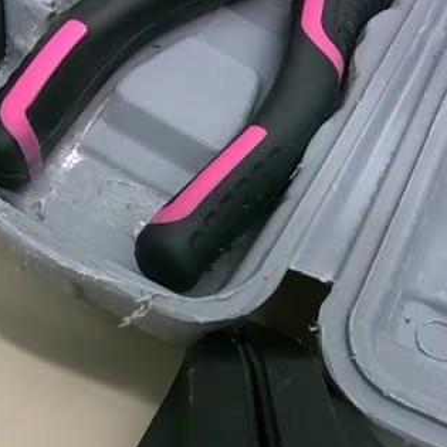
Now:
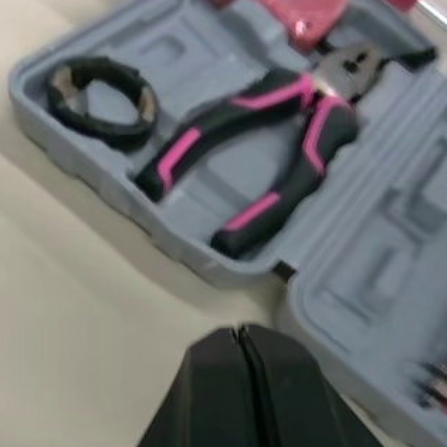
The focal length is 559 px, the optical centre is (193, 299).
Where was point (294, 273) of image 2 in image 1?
[328, 290]
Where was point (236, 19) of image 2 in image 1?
out of view
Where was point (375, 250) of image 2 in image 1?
out of view
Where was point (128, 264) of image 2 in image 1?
out of view
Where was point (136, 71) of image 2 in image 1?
out of view
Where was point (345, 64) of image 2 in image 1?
out of view
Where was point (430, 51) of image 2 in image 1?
out of view
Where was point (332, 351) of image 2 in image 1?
out of view
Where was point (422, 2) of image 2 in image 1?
out of view
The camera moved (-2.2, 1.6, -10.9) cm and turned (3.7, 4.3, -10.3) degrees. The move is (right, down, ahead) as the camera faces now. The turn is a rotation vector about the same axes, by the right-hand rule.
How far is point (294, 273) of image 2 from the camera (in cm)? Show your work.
In image 1: (328, 290)
Lens distortion: small
With the camera's turn undone = (328, 290) rotated by (-3.7, -4.3, 10.3) degrees = (281, 346)
Disparity in y = 346 - 273 = 73 px
Pixels from centre = 346 - 299 = 47 px
Depth = (focal length * move down - pixels from centre * move ahead) / disparity = (559 * 1.6 - 47 * (-10.9)) / 73 = (894.4 - (-512.3)) / 73 = 1406.7 / 73 = 19.3 cm
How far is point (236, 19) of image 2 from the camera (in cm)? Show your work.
In image 1: out of view, so can't triangulate
Depth: about 25.9 cm
